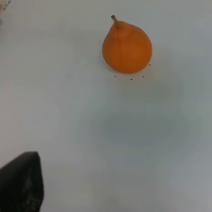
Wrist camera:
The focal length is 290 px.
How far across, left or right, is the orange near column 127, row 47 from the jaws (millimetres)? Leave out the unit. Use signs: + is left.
24
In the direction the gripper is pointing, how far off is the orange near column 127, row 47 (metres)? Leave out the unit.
0.348
